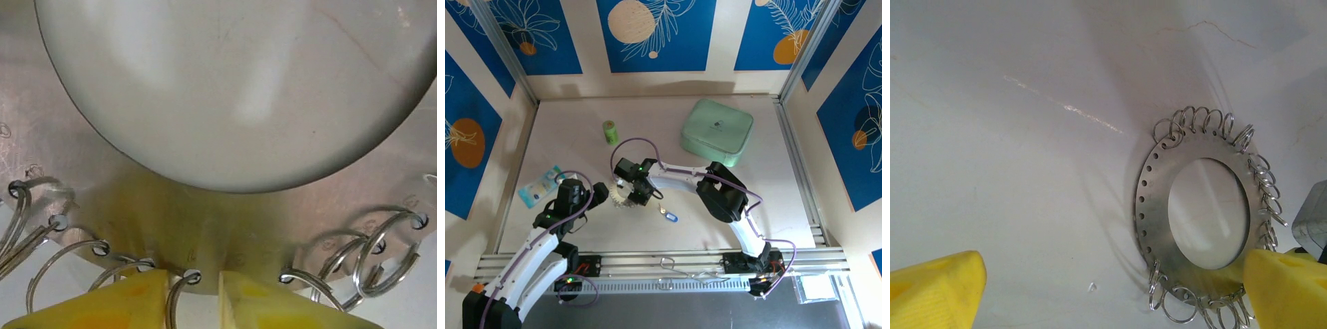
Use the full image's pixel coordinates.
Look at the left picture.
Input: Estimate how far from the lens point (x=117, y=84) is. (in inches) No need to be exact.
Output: 3 in
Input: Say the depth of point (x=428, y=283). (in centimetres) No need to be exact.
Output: 11 cm
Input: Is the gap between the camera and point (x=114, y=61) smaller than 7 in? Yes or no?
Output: yes
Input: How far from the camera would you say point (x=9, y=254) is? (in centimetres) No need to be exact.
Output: 9 cm
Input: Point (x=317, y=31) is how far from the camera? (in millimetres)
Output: 84 mm
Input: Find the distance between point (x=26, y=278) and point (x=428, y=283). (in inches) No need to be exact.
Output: 4 in
